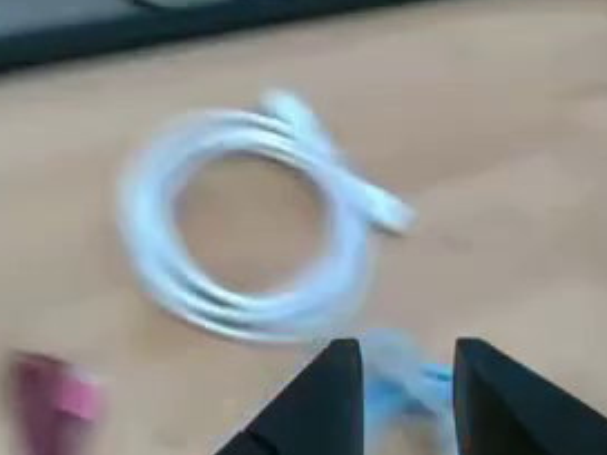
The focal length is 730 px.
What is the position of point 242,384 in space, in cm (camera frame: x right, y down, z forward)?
(-3.3, 8.5, 39.0)

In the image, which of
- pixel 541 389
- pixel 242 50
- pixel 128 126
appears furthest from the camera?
pixel 242 50

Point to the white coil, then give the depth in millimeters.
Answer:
(253, 230), 440 millimeters

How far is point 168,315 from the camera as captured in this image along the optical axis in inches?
15.77

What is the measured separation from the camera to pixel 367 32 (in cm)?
55.0

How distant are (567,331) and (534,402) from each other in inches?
15.76

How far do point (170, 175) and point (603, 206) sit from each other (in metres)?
0.307

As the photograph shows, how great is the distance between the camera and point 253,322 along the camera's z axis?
15.74 inches

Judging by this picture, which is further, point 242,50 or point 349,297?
point 242,50

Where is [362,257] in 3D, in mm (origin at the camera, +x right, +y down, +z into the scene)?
(37, 19, 445)

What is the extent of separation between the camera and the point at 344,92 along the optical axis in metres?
0.514

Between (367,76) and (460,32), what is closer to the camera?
(367,76)

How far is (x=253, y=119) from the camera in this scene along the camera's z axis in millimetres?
472

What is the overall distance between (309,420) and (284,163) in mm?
398

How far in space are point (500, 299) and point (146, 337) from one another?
8.62 inches

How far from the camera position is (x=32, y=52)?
0.456m

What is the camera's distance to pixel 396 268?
0.448m

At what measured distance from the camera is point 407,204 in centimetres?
47.6
